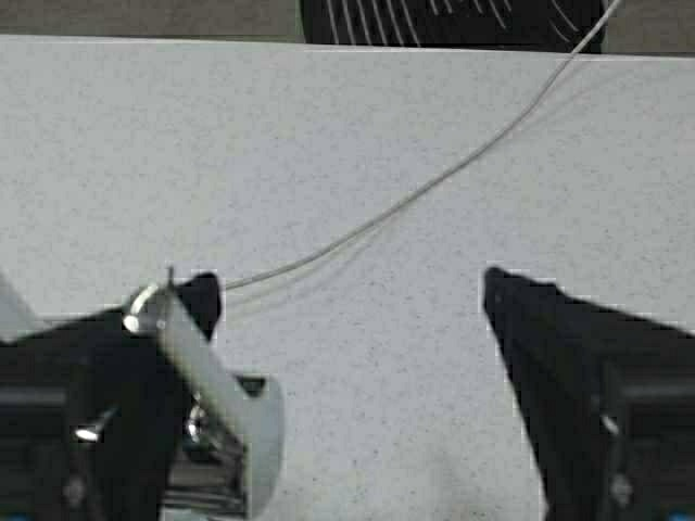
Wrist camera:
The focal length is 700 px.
<question>As seen in the photo, which lies farther from the camera: pixel (349, 217) or pixel (407, 364)?</question>
<answer>pixel (349, 217)</answer>
<question>How much distance separates the camera from pixel (326, 391)? No need to be exact.</question>
<answer>16 inches</answer>
<question>From this vantage point, how far off is pixel (342, 201)? No need to be exact.</question>
<answer>20 inches</answer>
